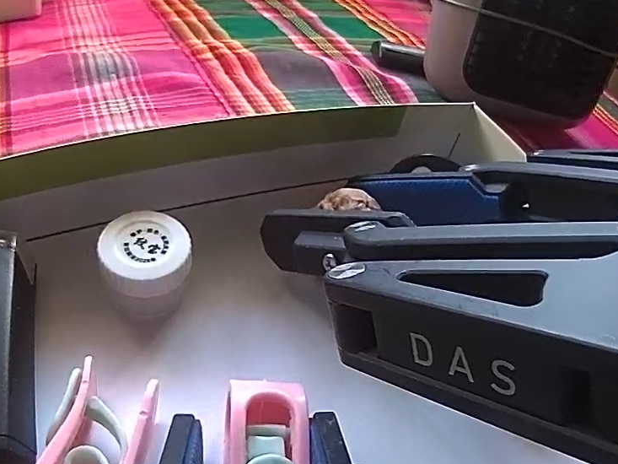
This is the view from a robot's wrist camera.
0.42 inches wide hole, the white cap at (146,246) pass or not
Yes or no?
No.
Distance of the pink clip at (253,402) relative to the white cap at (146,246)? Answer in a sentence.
In the real scene, the white cap at (146,246) and the pink clip at (253,402) are separated by 2.1 inches, point to point.
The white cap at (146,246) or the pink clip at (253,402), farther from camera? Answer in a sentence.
Between the white cap at (146,246) and the pink clip at (253,402), the one lying at greater depth is the white cap.
